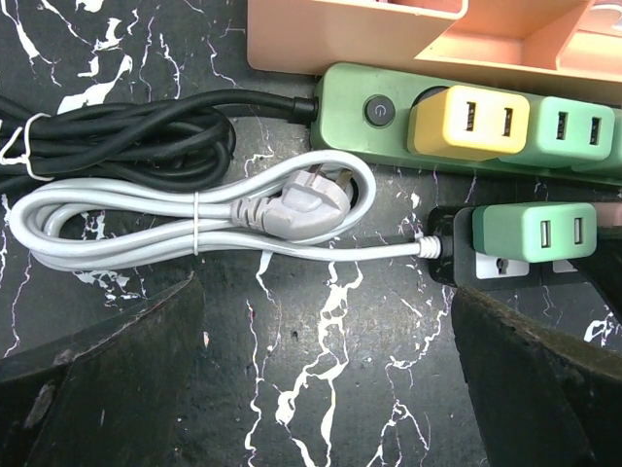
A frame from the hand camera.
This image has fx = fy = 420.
lateral correction for the green power strip at (351, 83) (cm; use signs: + is right)	1.3
required lateral move for the free white outlet at (494, 268)	right
the free white outlet at (494, 268) ahead of fingertips along the gripper's pointing direction (cm)	5.6
